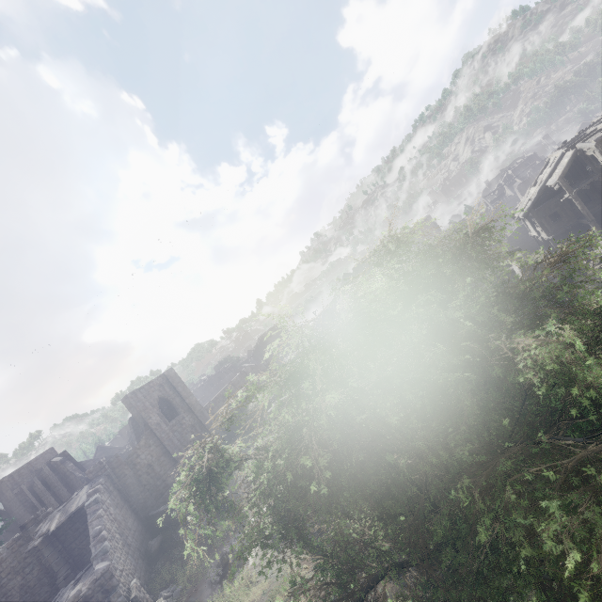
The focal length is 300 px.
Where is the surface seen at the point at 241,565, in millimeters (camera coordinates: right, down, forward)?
(-3305, 14652, 16656)

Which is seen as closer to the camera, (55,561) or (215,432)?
(55,561)

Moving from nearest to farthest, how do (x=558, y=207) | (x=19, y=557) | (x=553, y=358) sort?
(x=553, y=358)
(x=19, y=557)
(x=558, y=207)

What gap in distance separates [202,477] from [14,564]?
3230cm

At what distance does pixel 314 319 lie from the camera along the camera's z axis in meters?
2.81

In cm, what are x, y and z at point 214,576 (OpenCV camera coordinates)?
(-490, 1565, 1712)

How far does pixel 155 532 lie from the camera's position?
24.9m

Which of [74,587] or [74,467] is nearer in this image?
[74,587]

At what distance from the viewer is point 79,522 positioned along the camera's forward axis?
23.9 meters

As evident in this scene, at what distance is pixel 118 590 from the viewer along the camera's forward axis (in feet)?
53.5

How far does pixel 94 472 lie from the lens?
2477 cm

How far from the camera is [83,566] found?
76.3 feet

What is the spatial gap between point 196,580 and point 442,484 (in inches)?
841

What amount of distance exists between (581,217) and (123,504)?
4639 cm

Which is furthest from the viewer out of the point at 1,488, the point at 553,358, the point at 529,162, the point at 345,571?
the point at 529,162

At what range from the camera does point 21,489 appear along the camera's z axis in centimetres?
3853

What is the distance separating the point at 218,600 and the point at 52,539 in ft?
57.6

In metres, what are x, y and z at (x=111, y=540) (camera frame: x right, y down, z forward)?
(-12.01, 15.17, 19.08)

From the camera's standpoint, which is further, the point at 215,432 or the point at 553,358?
the point at 215,432

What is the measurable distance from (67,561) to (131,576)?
9.19m

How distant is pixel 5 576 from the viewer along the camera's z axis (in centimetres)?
2177

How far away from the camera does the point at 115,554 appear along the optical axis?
18.4 m

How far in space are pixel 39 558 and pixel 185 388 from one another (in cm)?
1647
